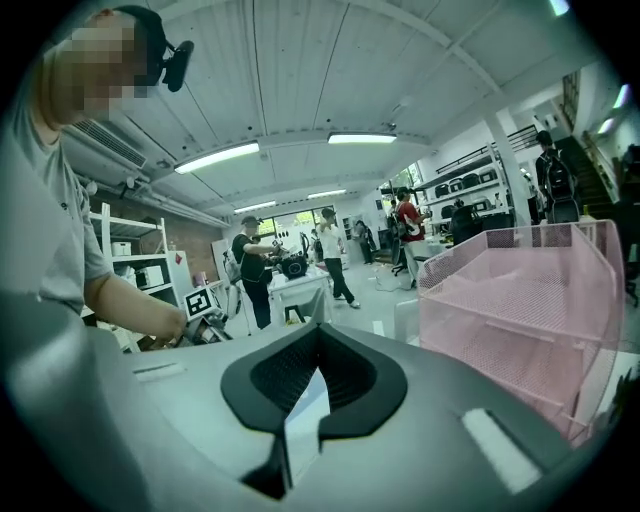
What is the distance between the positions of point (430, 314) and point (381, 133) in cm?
267.9

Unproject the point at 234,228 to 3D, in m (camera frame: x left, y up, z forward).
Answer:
(2.827, 0.688, 4.545)

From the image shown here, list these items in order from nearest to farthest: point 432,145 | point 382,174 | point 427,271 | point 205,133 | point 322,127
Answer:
1. point 427,271
2. point 205,133
3. point 322,127
4. point 432,145
5. point 382,174

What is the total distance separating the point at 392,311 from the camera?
1844 mm

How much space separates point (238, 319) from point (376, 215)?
200.37 inches

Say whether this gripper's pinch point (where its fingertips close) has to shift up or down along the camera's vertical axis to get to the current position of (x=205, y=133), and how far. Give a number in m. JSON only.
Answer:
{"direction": "up", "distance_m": 1.609}

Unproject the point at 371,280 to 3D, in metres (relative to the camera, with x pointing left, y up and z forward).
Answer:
(-1.136, -0.695, 3.241)

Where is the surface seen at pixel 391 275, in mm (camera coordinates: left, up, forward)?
(-1607, -592, 3216)

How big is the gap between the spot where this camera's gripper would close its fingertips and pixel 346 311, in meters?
2.309

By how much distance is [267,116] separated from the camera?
5.062 ft

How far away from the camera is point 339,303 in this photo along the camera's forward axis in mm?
2518

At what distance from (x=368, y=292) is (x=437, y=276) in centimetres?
265.2

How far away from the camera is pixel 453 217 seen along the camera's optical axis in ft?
3.302

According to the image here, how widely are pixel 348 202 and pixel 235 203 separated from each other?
11.437 feet

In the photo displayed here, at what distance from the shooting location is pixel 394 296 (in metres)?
2.233

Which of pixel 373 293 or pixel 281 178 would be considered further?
pixel 281 178

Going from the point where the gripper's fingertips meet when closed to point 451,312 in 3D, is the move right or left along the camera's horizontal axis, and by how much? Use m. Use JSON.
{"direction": "right", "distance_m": 0.177}

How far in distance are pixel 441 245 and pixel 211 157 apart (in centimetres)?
355.0

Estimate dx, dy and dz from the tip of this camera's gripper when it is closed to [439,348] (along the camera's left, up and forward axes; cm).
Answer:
(-18.8, -9.8, 6.3)

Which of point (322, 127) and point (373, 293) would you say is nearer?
point (322, 127)

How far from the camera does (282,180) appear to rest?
362.4cm

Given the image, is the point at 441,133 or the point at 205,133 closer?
the point at 205,133

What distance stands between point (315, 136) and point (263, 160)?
112.1 cm

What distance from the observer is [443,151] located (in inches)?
204.84

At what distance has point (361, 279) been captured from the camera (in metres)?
3.479

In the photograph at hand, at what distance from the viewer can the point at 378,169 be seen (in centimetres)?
404.0

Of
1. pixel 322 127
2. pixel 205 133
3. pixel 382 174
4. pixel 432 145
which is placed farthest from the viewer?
pixel 382 174
